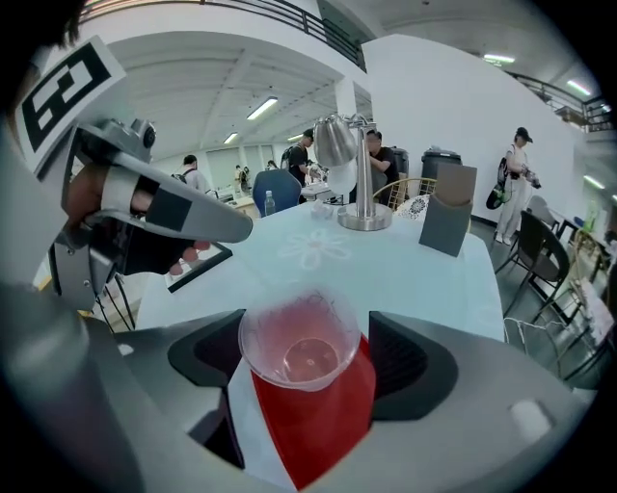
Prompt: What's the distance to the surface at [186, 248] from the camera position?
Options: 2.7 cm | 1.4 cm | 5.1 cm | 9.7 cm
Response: 9.7 cm

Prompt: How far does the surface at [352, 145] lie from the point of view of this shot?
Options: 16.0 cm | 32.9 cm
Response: 16.0 cm

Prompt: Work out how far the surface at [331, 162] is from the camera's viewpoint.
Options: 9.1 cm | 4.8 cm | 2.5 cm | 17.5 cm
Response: 17.5 cm

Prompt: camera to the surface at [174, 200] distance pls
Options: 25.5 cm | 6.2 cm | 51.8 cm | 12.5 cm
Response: 6.2 cm

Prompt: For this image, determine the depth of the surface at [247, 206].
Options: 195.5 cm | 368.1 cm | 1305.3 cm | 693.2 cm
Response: 195.5 cm

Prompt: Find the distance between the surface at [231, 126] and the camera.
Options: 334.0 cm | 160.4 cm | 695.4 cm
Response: 334.0 cm

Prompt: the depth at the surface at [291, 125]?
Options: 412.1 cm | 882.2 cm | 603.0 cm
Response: 412.1 cm

